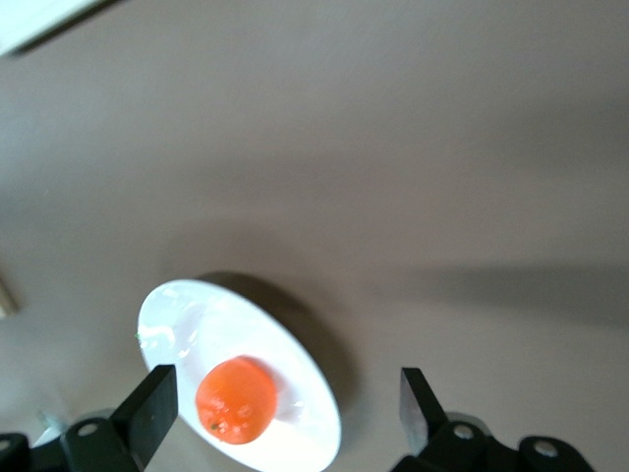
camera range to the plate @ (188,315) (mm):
358
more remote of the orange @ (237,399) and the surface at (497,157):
orange @ (237,399)
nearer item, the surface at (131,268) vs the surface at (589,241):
surface at (589,241)
